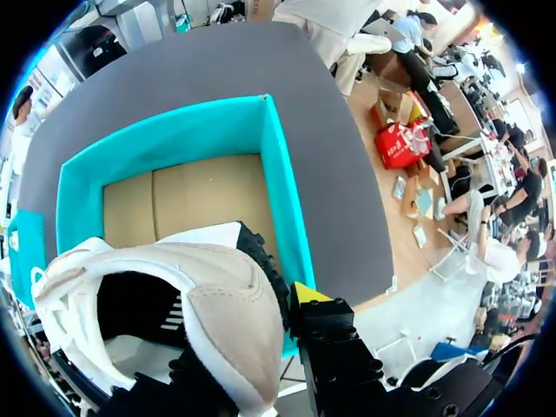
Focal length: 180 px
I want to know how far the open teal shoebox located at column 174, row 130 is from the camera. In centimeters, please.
20.2 cm.
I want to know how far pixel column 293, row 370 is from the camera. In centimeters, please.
85.2 cm.
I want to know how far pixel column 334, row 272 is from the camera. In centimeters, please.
31.5 cm.
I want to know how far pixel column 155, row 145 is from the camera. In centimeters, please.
21.7 cm.
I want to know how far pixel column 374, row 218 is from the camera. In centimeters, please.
34.3 cm.
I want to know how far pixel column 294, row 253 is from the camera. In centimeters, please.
19.7 cm.
